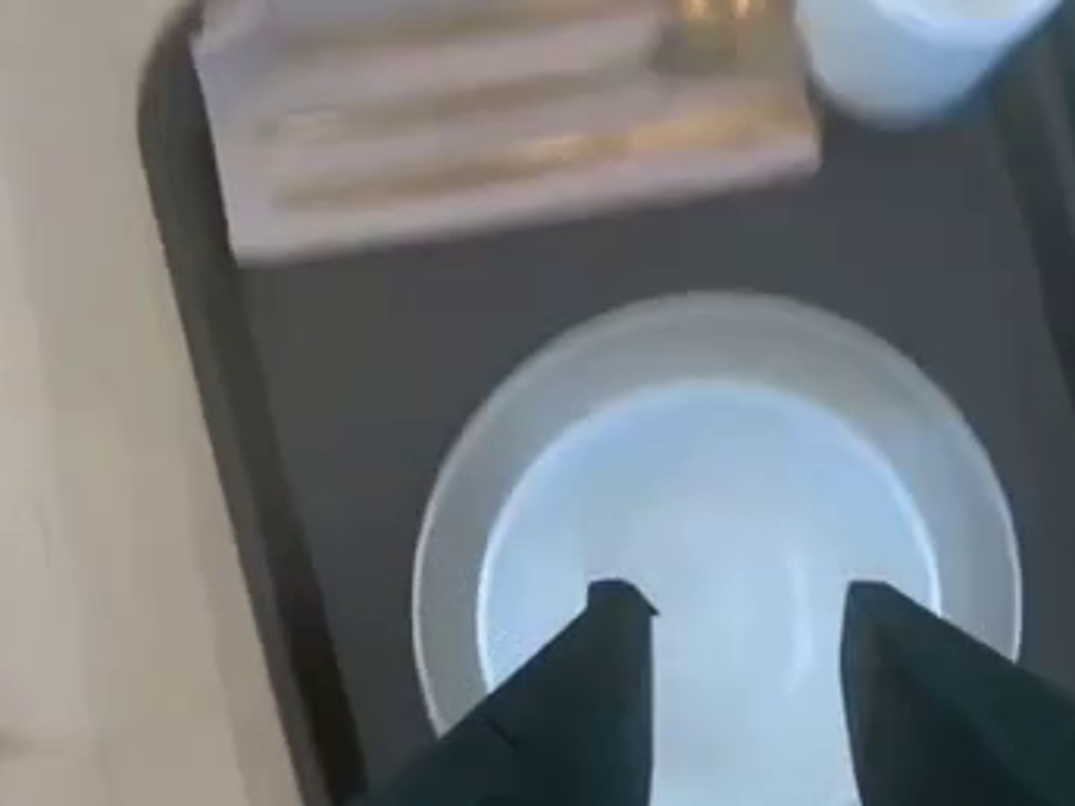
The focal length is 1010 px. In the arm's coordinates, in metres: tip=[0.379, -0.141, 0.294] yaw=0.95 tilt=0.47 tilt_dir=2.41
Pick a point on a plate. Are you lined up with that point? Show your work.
Plate: pixel (717, 454)
Going straight down, the gripper lands at: (615, 607)
Error right in the picture ≈ 0.033 m
Error up in the picture ≈ 0.055 m
Picture right, in the arm's axes = (cos(yaw), sin(yaw)) = (cos(0.95), sin(0.95)) = (0.582, 0.813)
Picture up, in the arm's axes = (-sin(yaw), cos(yaw)) = (-0.813, 0.582)
Move = error right × picture right + error up × picture up = 0.033 × (0.582, 0.813) + 0.055 × (-0.813, 0.582) = (-0.026, 0.059) m
Target = tip + move = (0.379, -0.141) + (-0.026, 0.059) = (0.353, -0.082) m
Length of the move = √((-0.026)² + 0.059²) = 0.064 m
Lined up (within 0.02 m)? 0.064 ≥ 0.02, so no
